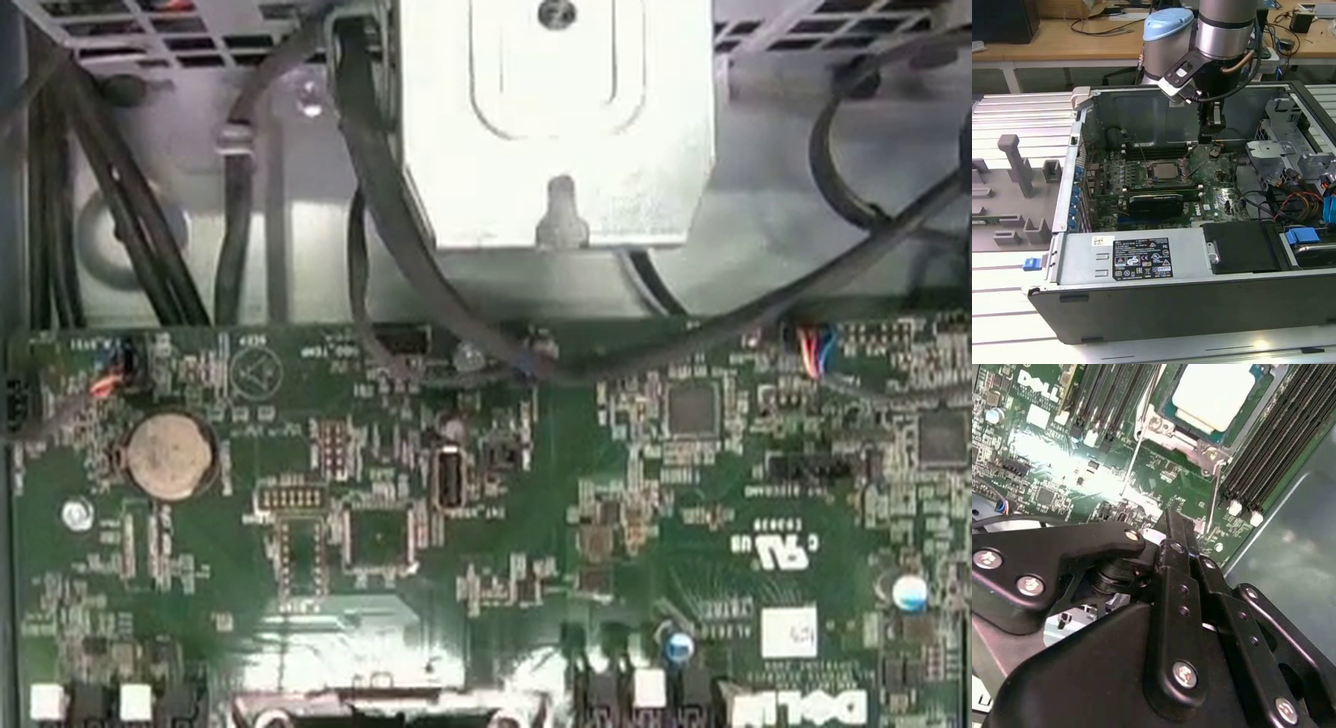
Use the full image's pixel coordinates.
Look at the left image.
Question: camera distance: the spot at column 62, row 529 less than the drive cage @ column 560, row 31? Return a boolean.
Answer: false

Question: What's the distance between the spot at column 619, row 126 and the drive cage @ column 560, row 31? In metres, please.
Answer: 0.017 m

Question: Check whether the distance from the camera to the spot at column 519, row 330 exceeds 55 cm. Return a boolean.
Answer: false

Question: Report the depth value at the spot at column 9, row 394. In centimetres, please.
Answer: 22.5 cm

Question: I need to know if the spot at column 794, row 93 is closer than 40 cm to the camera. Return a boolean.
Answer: true

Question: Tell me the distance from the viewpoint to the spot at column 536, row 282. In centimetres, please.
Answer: 25.8 cm

